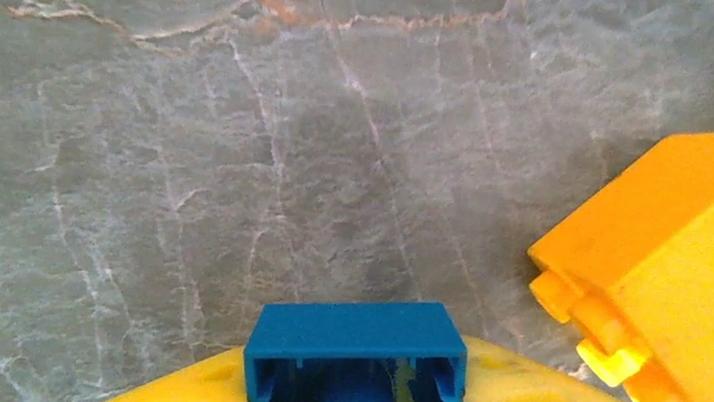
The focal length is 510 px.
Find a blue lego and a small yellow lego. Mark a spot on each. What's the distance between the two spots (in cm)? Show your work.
Blue lego: pixel (355, 385), depth ~ 7.9 cm
Small yellow lego: pixel (658, 267), depth ~ 7.3 cm
Offset across the image ~ 4.8 cm
Depth offset = 7.9 - 7.3 = 0.6 cm
Total distance = sqrt(offset across the image**2 + depth offset**2) = sqrt(4.8**2 + 0.6**2) = 4.8 cm
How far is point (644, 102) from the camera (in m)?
0.103
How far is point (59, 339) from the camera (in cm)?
9.9
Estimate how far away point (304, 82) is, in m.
0.099
